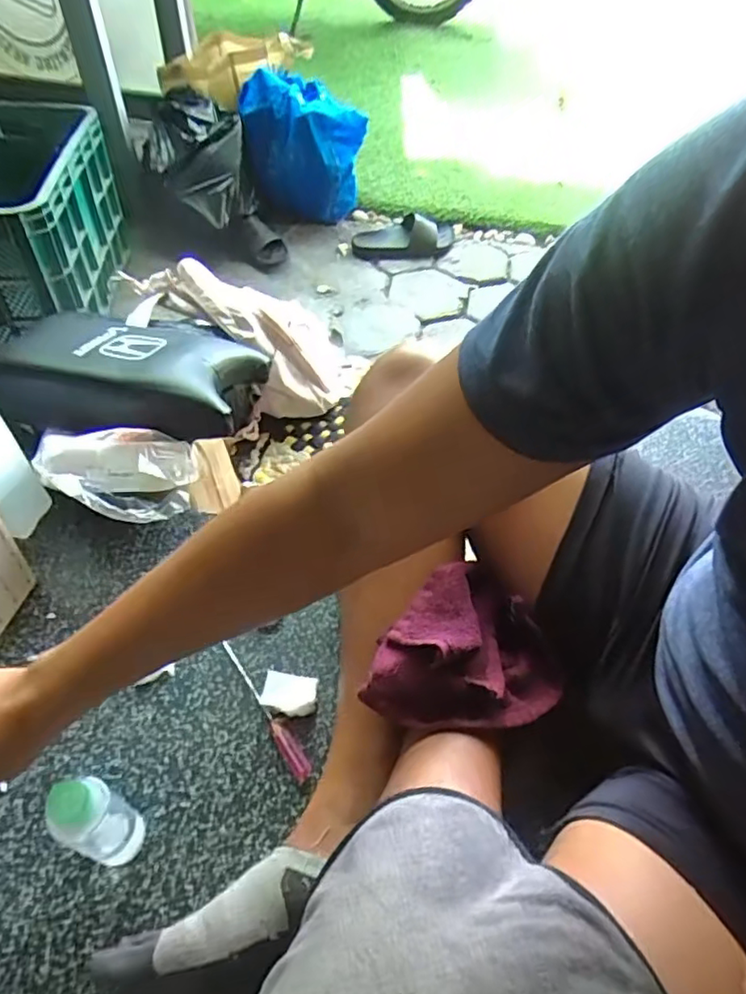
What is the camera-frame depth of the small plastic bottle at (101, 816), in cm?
46.5
